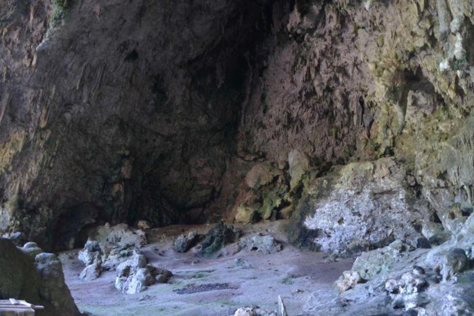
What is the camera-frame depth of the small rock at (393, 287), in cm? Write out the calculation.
Opposite edges: (392, 278), (392, 293)
Physical size across the line of sight ≈ 30.9 cm
Size in the image = 293 - 278 = 15 px
Focal length ≈ 550 px
Distance = focal length × physical size / size in the image = 550 × 30.9 / 15 = 1133.0 cm
